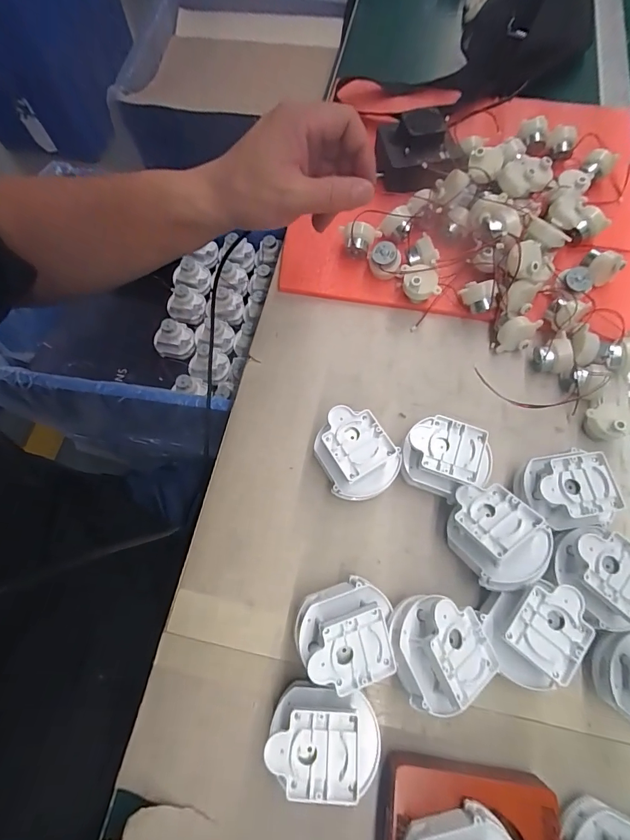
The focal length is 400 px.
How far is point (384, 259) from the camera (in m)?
0.382
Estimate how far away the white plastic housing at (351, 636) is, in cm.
27.5
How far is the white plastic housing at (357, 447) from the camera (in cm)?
32.2
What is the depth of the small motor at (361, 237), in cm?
40.2
